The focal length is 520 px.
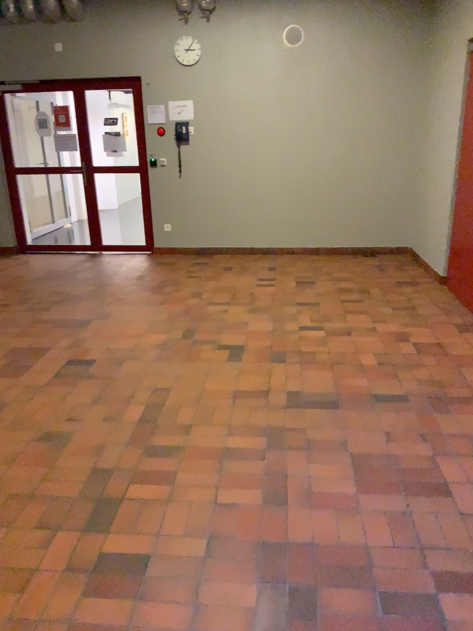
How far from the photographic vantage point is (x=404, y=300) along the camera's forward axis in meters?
4.72

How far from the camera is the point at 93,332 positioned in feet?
13.6

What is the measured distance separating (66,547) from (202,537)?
52 cm

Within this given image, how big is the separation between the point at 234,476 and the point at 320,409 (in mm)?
767

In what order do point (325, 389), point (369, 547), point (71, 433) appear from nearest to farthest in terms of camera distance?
point (369, 547)
point (71, 433)
point (325, 389)

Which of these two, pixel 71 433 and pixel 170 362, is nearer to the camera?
pixel 71 433

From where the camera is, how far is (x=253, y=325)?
4230 mm

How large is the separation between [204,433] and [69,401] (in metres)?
0.89

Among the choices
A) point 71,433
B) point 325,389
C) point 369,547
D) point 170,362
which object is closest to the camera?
point 369,547

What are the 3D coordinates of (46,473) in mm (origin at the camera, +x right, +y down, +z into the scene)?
(-880, 768, 2441)

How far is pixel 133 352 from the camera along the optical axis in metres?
3.76

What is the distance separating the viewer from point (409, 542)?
2002mm

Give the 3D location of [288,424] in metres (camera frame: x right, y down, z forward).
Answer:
(0.28, 0.62, 2.82)

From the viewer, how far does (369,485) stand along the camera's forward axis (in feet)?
7.61

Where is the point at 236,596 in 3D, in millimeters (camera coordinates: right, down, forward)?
(4, 982, 1786)

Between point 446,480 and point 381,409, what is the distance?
65 centimetres

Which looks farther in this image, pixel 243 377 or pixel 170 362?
pixel 170 362

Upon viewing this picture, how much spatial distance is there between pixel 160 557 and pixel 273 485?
605 mm

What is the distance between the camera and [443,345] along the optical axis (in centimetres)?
379

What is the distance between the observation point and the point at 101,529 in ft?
6.85

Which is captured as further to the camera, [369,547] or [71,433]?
[71,433]

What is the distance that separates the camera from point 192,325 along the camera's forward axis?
4262mm

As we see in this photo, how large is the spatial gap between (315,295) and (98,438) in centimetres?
276
